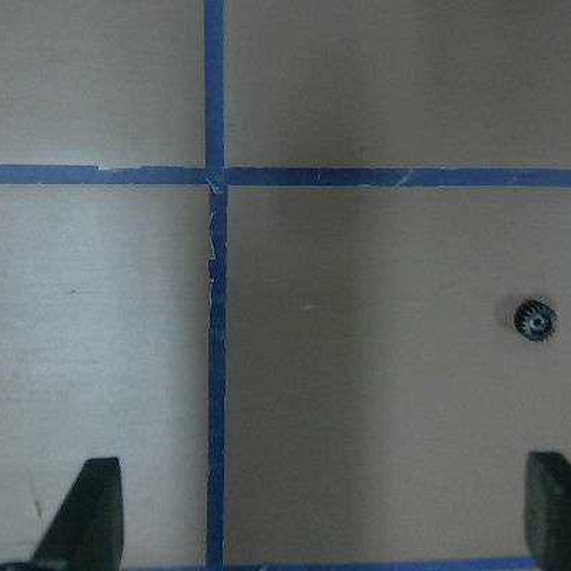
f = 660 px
The arm's lateral step to align the jaws with the small black toothed bearing gear is 13.9 cm right.
To be level with the small black toothed bearing gear, the gripper must still advance 21.9 cm.
